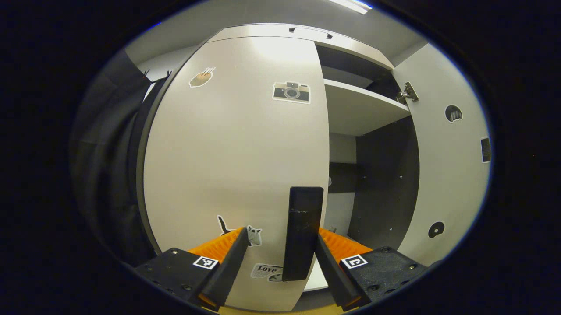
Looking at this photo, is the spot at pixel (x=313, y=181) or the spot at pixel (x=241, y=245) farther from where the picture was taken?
The spot at pixel (x=313, y=181)
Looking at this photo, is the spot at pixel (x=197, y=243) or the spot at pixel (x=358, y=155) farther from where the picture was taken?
The spot at pixel (x=358, y=155)
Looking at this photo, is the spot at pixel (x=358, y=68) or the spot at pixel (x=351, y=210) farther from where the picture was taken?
The spot at pixel (x=351, y=210)
